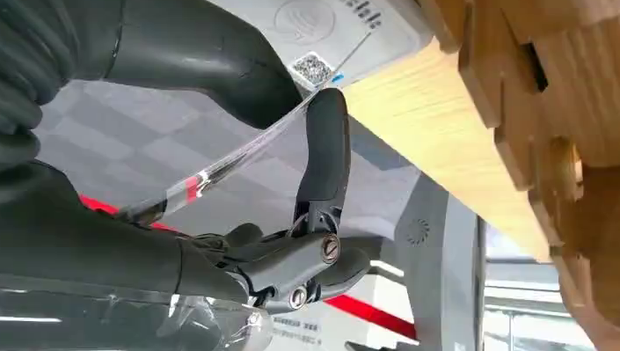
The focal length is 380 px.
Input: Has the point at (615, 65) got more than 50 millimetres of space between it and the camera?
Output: Yes.
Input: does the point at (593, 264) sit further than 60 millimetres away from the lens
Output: Yes.
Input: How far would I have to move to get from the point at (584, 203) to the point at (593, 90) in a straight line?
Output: 47 millimetres.
